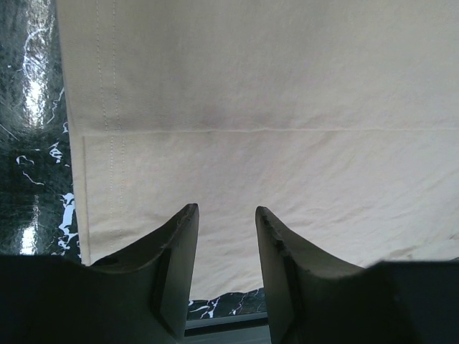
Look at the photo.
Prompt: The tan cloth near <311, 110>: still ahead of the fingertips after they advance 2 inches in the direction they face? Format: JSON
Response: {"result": true}

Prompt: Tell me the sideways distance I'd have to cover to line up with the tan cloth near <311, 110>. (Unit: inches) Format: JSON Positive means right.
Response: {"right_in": 2.3}

